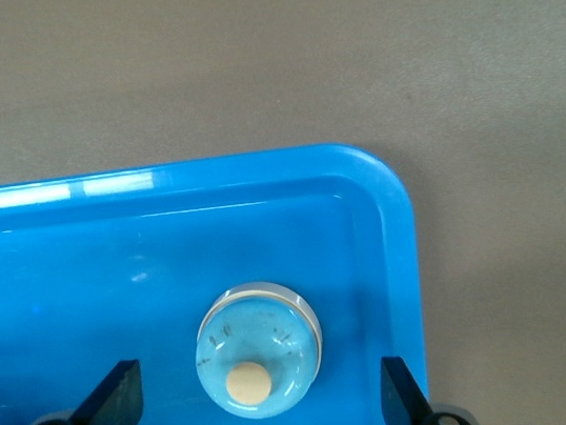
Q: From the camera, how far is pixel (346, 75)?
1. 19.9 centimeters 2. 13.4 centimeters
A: 1
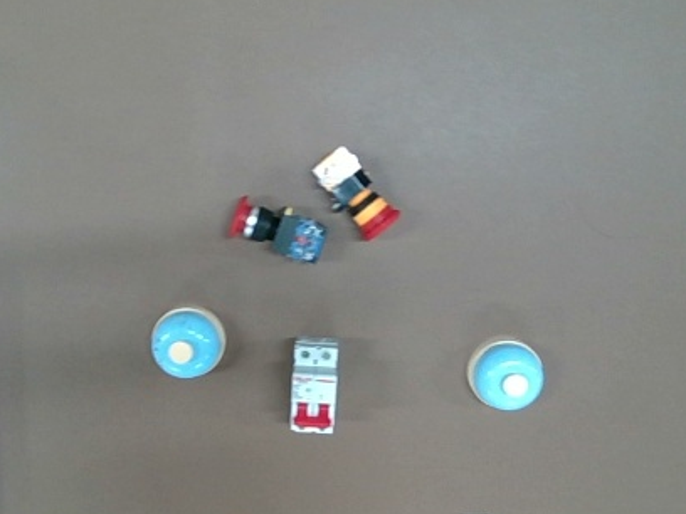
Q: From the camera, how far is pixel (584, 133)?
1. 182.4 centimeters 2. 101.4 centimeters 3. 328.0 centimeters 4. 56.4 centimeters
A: 4
